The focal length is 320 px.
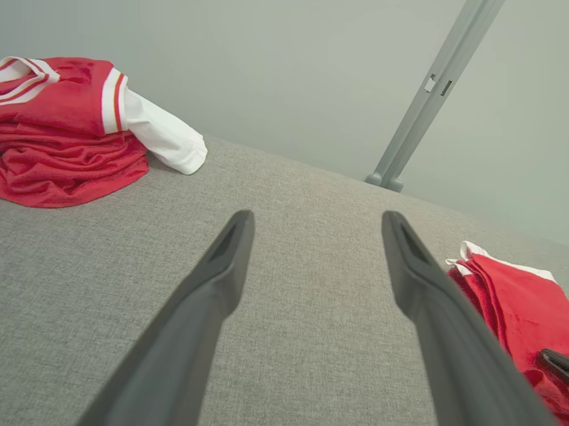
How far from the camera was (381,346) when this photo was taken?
0.762 feet

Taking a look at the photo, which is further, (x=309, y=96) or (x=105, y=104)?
(x=309, y=96)

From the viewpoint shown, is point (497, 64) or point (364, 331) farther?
point (497, 64)

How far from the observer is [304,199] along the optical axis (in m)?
0.352

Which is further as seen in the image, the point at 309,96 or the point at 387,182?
the point at 387,182

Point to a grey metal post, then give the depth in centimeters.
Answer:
[439, 83], 61.8 centimeters

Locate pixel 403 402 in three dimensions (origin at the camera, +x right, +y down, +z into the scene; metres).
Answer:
(0.079, 0.126, 0.207)

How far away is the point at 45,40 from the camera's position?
59.5cm

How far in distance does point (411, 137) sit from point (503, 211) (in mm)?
360

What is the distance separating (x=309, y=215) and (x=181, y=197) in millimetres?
125

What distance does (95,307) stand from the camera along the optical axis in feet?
0.655

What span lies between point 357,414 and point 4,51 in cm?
83.8

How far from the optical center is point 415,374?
0.224 m

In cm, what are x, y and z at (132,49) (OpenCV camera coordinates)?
(-28.7, -31.0, 60.0)

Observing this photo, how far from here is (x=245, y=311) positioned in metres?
0.224

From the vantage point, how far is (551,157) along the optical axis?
69.9 centimetres

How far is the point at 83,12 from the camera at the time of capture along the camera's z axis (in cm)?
56.2

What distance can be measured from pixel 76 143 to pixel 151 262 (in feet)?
0.388
